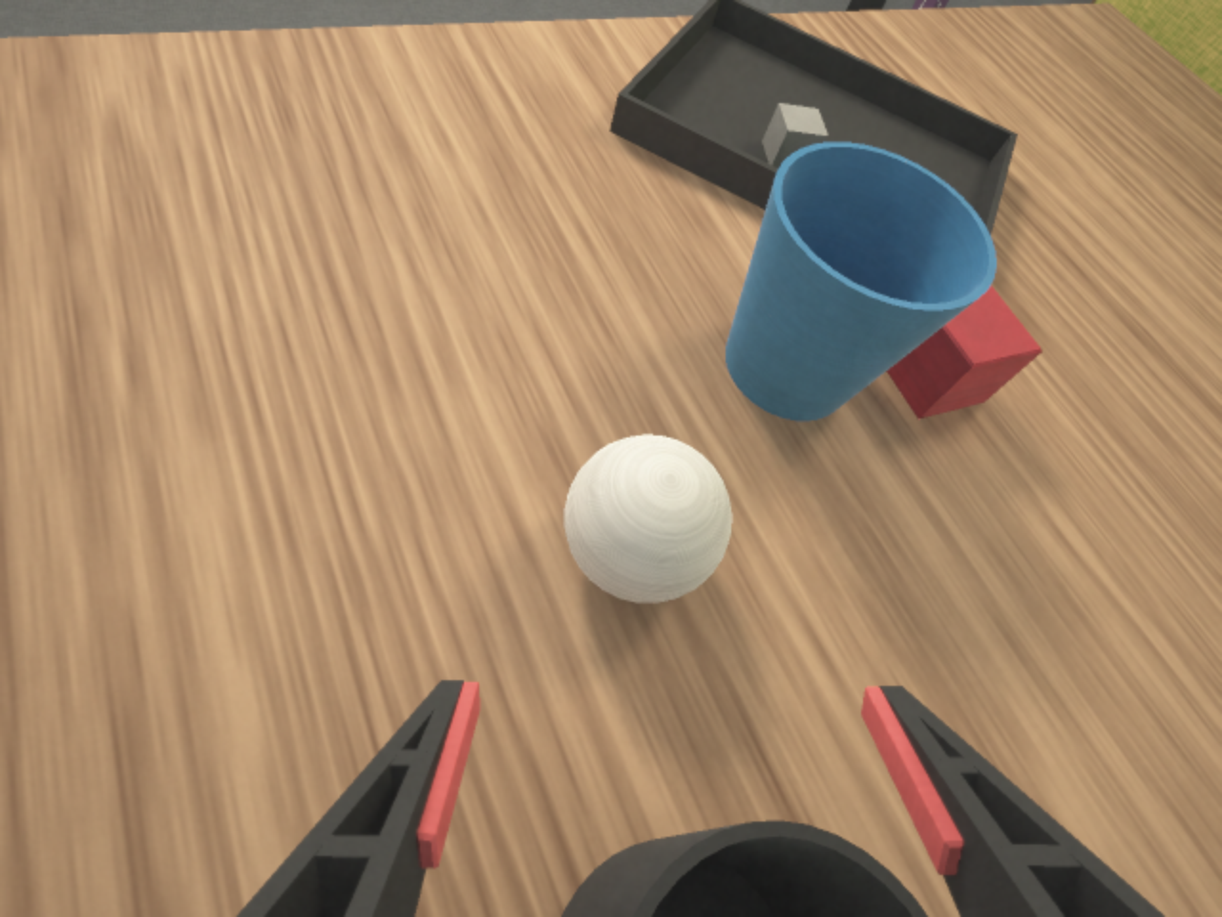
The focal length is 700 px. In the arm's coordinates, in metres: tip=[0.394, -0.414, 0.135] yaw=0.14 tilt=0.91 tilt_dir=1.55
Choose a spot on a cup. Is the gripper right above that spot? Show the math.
Cup: pixel (871, 239)
Going straight down, the gripper lands at: (558, 785)
Gap right in the picture ≈ 0.117 m
Gap up in the picture ≈ 0.212 m
Picture right, in the arm's axes = (cos(yaw), sin(yaw)) = (cos(0.14), sin(0.14)) = (0.990, 0.140)
Picture up, in the arm's axes = (-sin(yaw), cos(yaw)) = (-0.140, 0.990)
Move = gap right × picture right + gap up × picture up = 0.117 × (0.990, 0.140) + 0.212 × (-0.140, 0.990) = (0.086, 0.226) m
Target = tip + move = (0.394, -0.414) + (0.086, 0.226) = (0.480, -0.188) m
Length of the move = √(0.086² + 0.226²) = 0.242 m
Lined up (within 0.02 m)? 0.242 ≥ 0.02, so no
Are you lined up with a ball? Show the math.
Ball: pixel (648, 518)
Going straight down, the gripper lands at: (558, 785)
Gap right in the picture ≈ 0.017 m
Gap up in the picture ≈ 0.068 m
Picture right, in the arm's axes = (cos(yaw), sin(yaw)) = (cos(0.14), sin(0.14)) = (0.990, 0.140)
Picture up, in the arm's axes = (-sin(yaw), cos(yaw)) = (-0.140, 0.990)
Move = gap right × picture right + gap up × picture up = 0.017 × (0.990, 0.140) + 0.068 × (-0.140, 0.990) = (0.007, 0.070) m
Target = tip + move = (0.394, -0.414) + (0.007, 0.070) = (0.401, -0.344) m
Length of the move = √(0.007² + 0.070²) = 0.070 m
Lined up (within 0.02 m)? 0.070 ≥ 0.02, so no
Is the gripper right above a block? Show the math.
Block: pixel (965, 360)
Going straight down, the gripper lands at: (558, 785)
Gap right in the picture ≈ 0.159 m
Gap up in the picture ≈ 0.164 m
Picture right, in the arm's axes = (cos(yaw), sin(yaw)) = (cos(0.14), sin(0.14)) = (0.990, 0.140)
Picture up, in the arm's axes = (-sin(yaw), cos(yaw)) = (-0.140, 0.990)
Move = gap right × picture right + gap up × picture up = 0.159 × (0.990, 0.140) + 0.164 × (-0.140, 0.990) = (0.134, 0.185) m
Target = tip + move = (0.394, -0.414) + (0.134, 0.185) = (0.528, -0.229) m
Length of the move = √(0.134² + 0.185²) = 0.228 m
Lined up (within 0.02 m)? 0.228 ≥ 0.02, so no
